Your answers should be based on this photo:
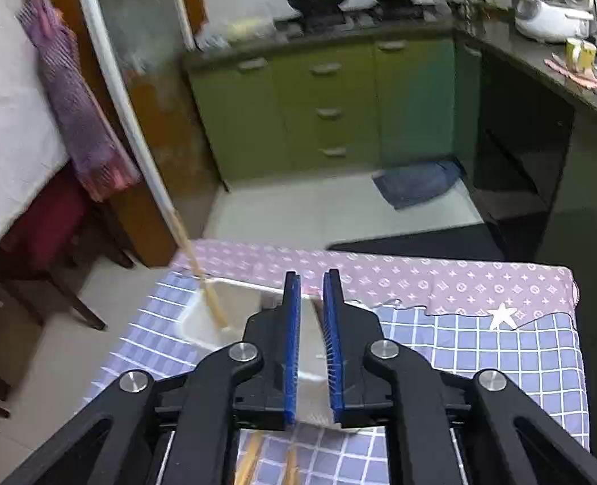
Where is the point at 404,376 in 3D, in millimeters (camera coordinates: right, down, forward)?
(24, 32, 75)

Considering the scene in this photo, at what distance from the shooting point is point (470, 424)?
0.214ft

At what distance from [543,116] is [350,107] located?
3.183 feet

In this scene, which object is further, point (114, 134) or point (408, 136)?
point (408, 136)

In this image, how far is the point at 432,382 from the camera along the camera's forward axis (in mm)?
72

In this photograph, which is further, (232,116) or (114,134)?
(232,116)

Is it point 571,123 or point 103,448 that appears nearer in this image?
point 103,448

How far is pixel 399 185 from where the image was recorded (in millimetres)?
1767

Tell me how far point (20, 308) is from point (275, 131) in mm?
1825

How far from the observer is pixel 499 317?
0.375 m

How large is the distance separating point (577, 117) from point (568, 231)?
1.081ft

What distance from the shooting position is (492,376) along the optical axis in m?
0.071

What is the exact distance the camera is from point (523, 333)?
35.0 centimetres

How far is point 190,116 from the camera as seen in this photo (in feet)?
5.186

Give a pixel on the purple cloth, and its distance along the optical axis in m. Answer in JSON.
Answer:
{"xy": [423, 273], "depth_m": 0.451}

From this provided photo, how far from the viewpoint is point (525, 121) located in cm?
92.2

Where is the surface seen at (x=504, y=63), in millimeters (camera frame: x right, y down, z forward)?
(715, -598, 936)

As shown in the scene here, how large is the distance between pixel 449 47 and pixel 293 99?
31.40 inches
